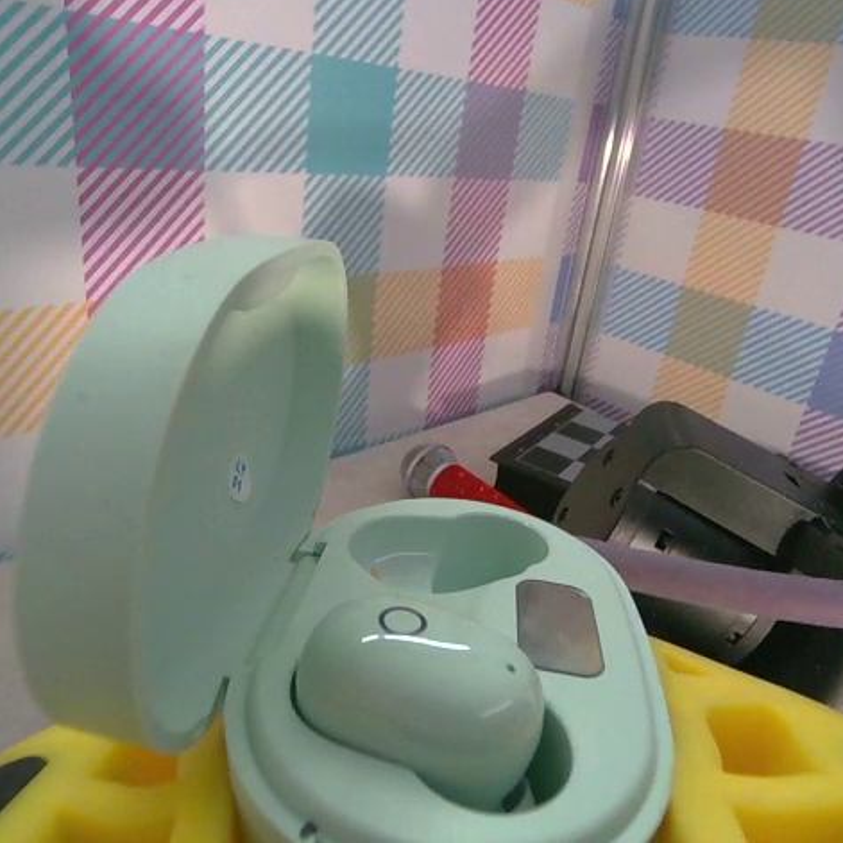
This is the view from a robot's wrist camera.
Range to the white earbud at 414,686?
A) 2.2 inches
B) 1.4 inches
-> A) 2.2 inches
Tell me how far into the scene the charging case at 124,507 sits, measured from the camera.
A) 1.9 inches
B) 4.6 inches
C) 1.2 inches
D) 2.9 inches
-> A) 1.9 inches
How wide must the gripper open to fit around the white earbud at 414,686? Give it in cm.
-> 1.3 centimetres.
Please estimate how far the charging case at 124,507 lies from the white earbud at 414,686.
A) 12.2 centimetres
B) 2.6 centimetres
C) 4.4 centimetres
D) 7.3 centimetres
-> B) 2.6 centimetres
